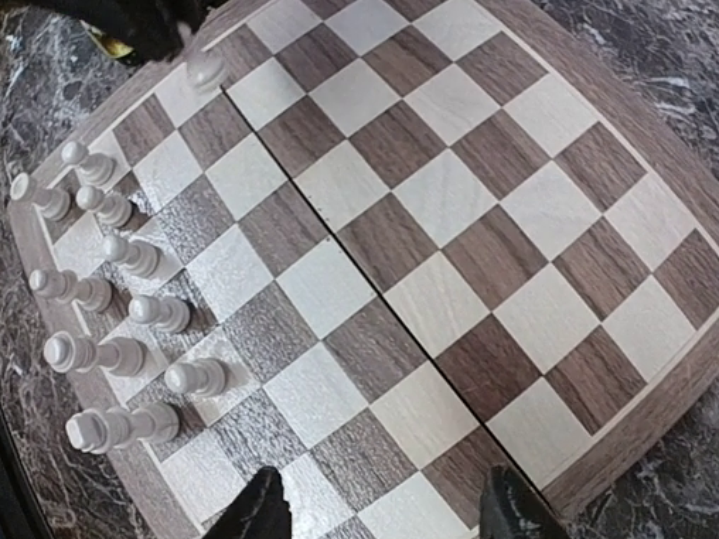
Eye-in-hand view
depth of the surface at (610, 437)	16 centimetres.
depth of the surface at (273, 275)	19 centimetres.
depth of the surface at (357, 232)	19 centimetres.
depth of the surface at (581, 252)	17 centimetres.
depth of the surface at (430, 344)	18 centimetres.
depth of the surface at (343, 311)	18 centimetres.
